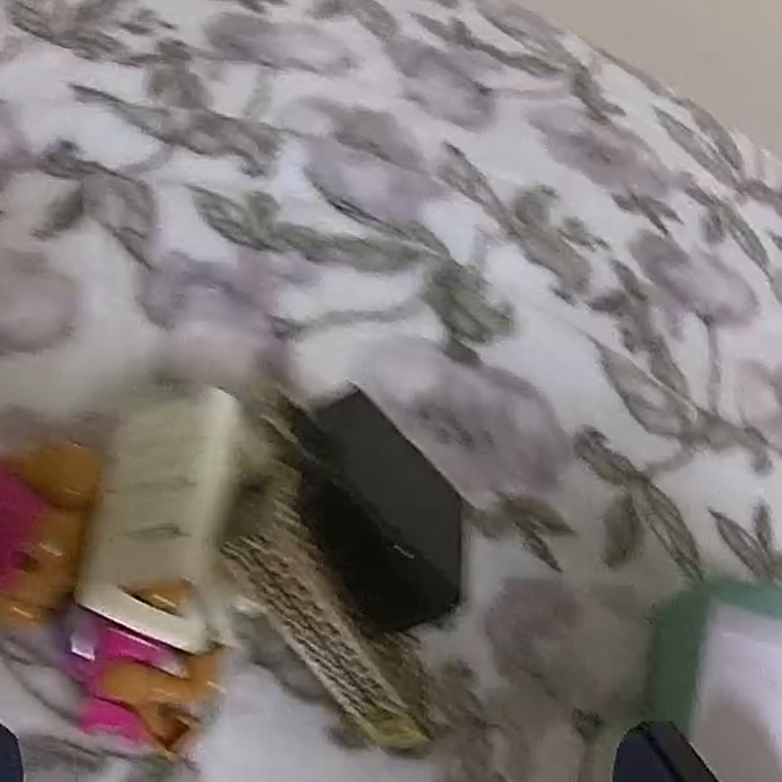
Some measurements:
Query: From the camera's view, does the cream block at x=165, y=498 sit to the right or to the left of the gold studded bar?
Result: left
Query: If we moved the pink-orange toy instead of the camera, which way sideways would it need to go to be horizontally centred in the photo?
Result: right
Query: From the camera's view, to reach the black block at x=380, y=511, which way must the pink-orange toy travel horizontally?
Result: right
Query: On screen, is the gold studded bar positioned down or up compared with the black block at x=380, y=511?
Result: down
